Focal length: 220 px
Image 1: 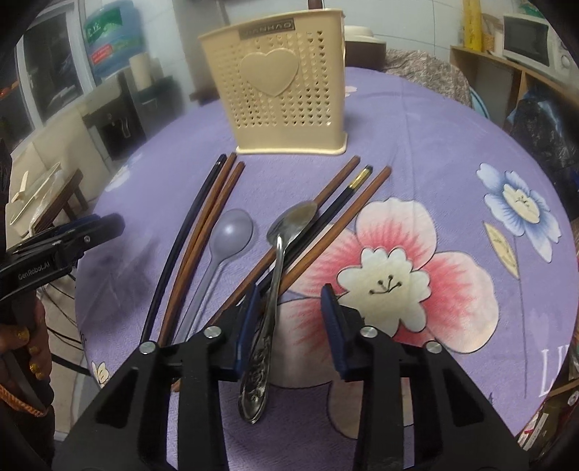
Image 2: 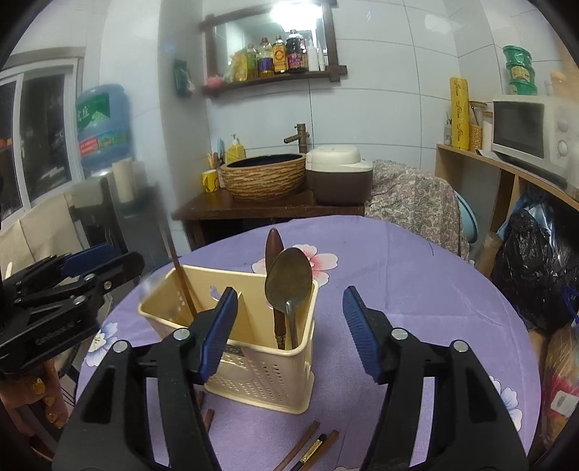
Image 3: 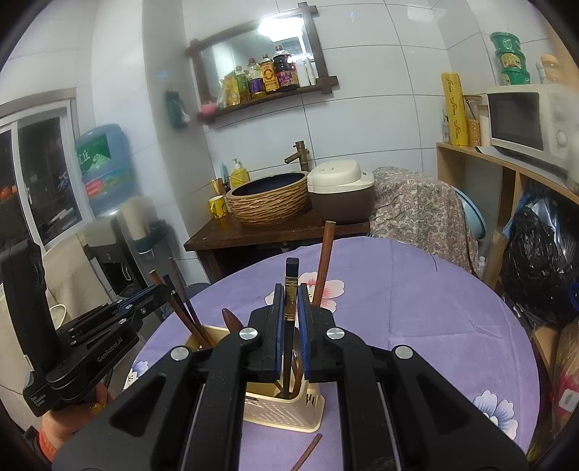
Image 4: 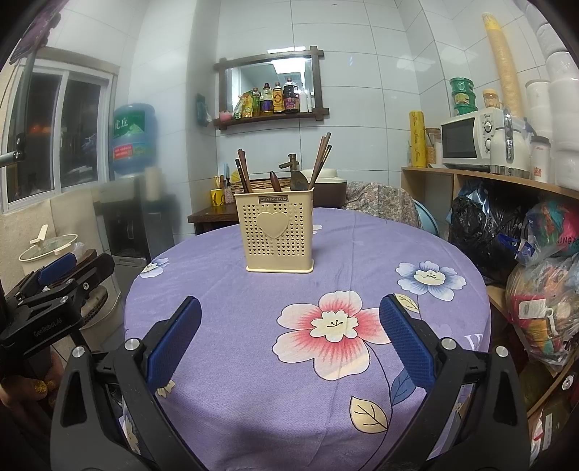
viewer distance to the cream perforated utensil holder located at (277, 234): 40 centimetres
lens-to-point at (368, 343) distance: 23 centimetres
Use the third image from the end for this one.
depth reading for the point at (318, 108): 100 centimetres
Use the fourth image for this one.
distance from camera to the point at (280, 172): 144 centimetres
